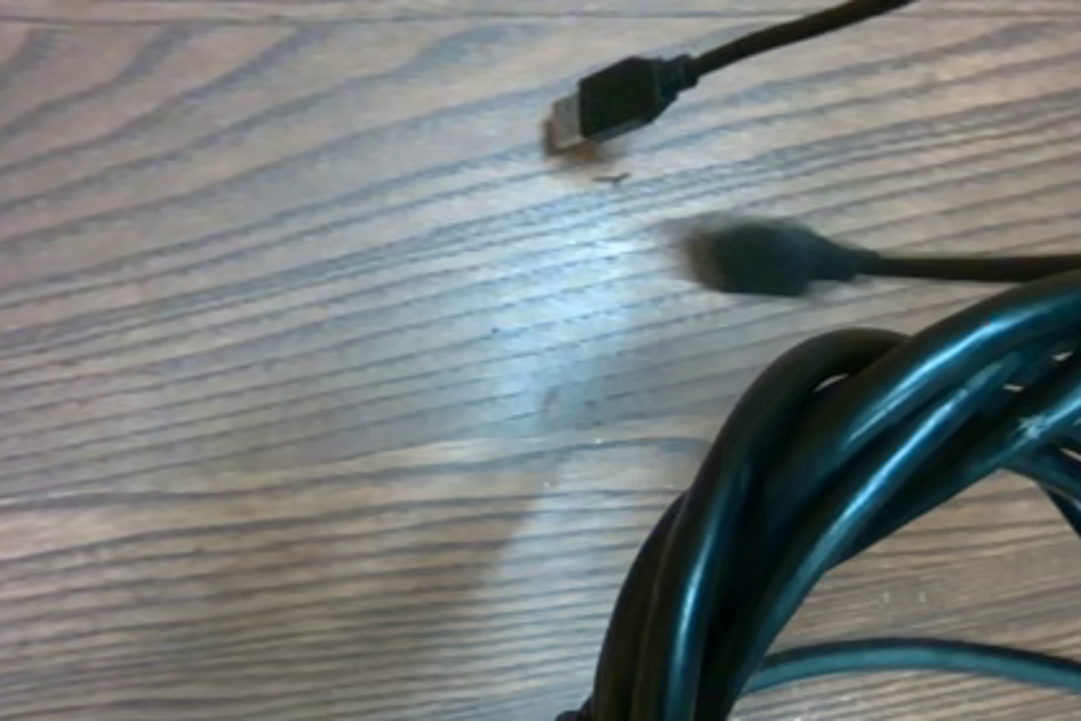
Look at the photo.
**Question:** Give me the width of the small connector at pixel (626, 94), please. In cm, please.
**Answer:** 2 cm

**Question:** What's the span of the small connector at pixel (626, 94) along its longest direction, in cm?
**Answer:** 5 cm

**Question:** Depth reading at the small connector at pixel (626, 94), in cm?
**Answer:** 25 cm

